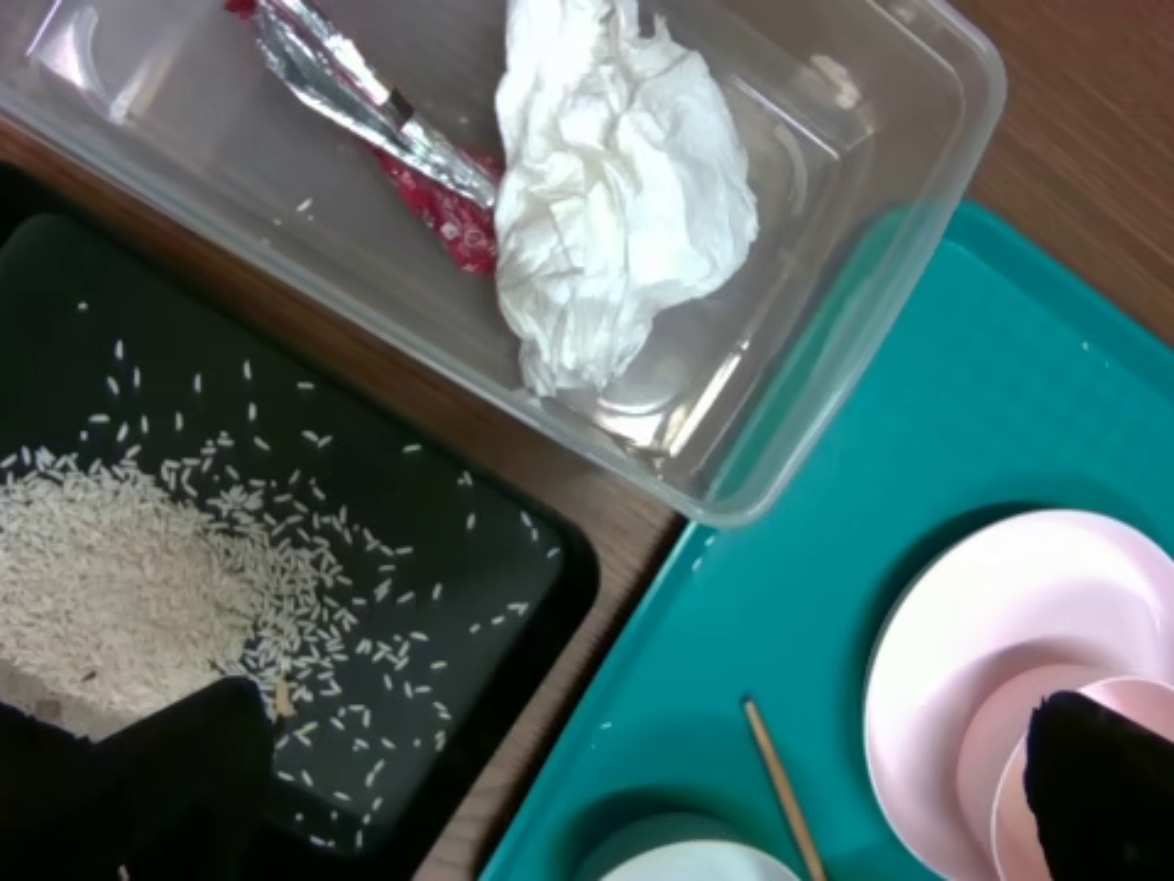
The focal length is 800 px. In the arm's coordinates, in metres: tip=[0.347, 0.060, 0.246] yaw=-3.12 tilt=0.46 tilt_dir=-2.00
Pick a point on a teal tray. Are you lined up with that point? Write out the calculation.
Teal tray: at (1028, 407)
Spot straight below the gripper: (529, 495)
Gap right in the image ≈ 0.241 m
Gap up in the image ≈ 0.039 m
Image right, in the arm's axes = (cos(yaw), sin(yaw)) = (cos(-3.12), sin(-3.12)) = (-1.000, -0.022)
Image up, in the arm's axes = (-sin(yaw), cos(yaw)) = (0.022, -1.000)
Move = gap right * image right + gap up * image up = 0.241 * (-1.000, -0.022) + 0.039 * (0.022, -1.000) = (-0.240, -0.044) m
Target = tip + move = (0.347, 0.060) + (-0.240, -0.044) = (0.107, 0.016) m
Distance to move = sqrt((-0.240)^2 + (-0.044)^2) = 0.244 m
Lined up (within 0.02 m)? 0.244 >= 0.02, so no
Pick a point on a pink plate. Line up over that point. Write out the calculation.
Pink plate: at (1055, 591)
Spot straight below the gripper: (529, 495)
Gap right in the image ≈ 0.253 m
Gap up in the image ≈ -0.050 m
Image right, in the arm's axes = (cos(yaw), sin(yaw)) = (cos(-3.12), sin(-3.12)) = (-1.000, -0.022)
Image up, in the arm's axes = (-sin(yaw), cos(yaw)) = (0.022, -1.000)
Move = gap right * image right + gap up * image up = 0.253 * (-1.000, -0.022) + (-0.050) * (0.022, -1.000) = (-0.254, 0.044) m
Target = tip + move = (0.347, 0.060) + (-0.254, 0.044) = (0.093, 0.104) m
Distance to move = sqrt((-0.254)^2 + 0.044^2) = 0.258 m
Already lined up (within 0.02 m)? 0.258 >= 0.02, so no
